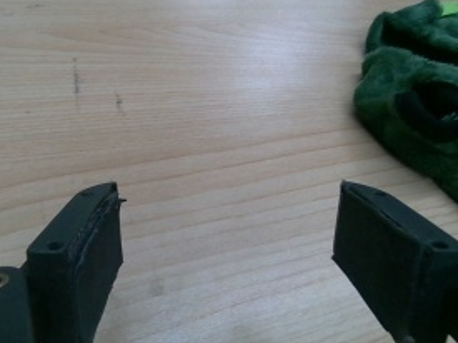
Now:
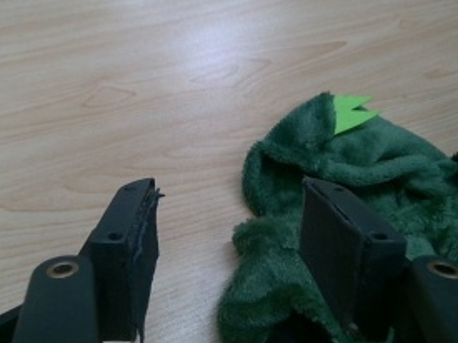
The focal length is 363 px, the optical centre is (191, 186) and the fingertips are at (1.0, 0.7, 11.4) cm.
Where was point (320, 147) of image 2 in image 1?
[429, 21]
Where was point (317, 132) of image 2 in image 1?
[428, 13]
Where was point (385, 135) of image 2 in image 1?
out of view
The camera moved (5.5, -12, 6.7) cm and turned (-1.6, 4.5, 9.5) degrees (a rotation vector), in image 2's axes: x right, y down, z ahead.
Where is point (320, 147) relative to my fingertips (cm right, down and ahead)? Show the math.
In image 1: (429, 21)
Lens distortion: small
With the camera's turn undone = (429, 21) rotated by (1.6, -4.5, -9.5) degrees = (364, -18)
Disparity in y = -18 - 147 = -165 px
Pixels from centre = -18 - 186 = -204 px
Depth = (focal length * move down - pixels from centre * move ahead) / disparity = (363 * (-12) - (-204) * 6.7) / (-165) = (-4356 - (-1366.8)) / (-165) = -2989.2 / (-165) = 18.1 cm
Right of the camera = (x - centre x) * depth / focal length = (320 - 191) * 18.1 / 363 = 6.4 cm
Down from the camera = (y - centre y) * depth / focal length = (147 - 186) * 18.1 / 363 = -1.9 cm
Offset = (right, down, depth) - fingertips = (6.4, -1.9, 18.1) - (1.0, 0.7, 11.4) = (5.4, -2.6, 6.7) cm
Between the fingers? no
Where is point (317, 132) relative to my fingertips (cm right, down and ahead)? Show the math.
In image 1: (428, 13)
Lens distortion: small
With the camera's turn undone = (428, 13) rotated by (1.6, -4.5, -9.5) degrees = (361, -25)
Disparity in y = -25 - 132 = -157 px
Pixels from centre = -25 - 186 = -211 px
Depth = (focal length * move down - pixels from centre * move ahead) / disparity = (363 * (-12) - (-211) * 6.7) / (-157) = (-4356 - (-1413.7)) / (-157) = -2942.3 / (-157) = 18.7 cm
Right of the camera = (x - centre x) * depth / focal length = (317 - 191) * 18.7 / 363 = 6.5 cm
Down from the camera = (y - centre y) * depth / focal length = (132 - 186) * 18.7 / 363 = -2.8 cm
Offset = (right, down, depth) - fingertips = (6.5, -2.8, 18.7) - (1.0, 0.7, 11.4) = (5.5, -3.5, 7.3) cm
Between the fingers? no
